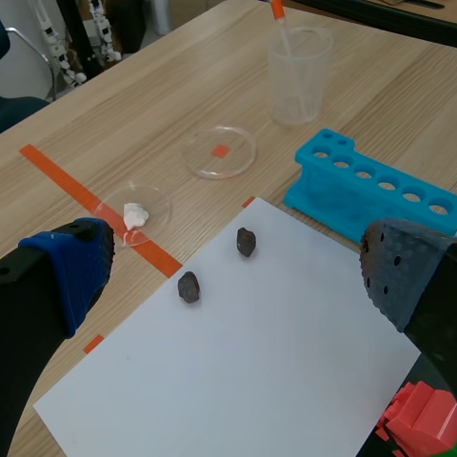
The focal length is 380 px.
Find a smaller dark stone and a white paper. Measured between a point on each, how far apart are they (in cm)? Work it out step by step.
Smaller dark stone: at (188, 289), depth ≈ 34.1 cm
White paper: at (284, 364), depth ≈ 30.7 cm
Gap in the image plane ≈ 9.8 cm
Depth gap = 34.1 - 30.7 = 3.4 cm
Distance = √(gap in the image plane² + depth gap²) = √(9.8² + 3.4²) = 10.4 cm
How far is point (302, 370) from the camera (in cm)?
30.2
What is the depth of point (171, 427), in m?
0.288
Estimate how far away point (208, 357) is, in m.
0.318
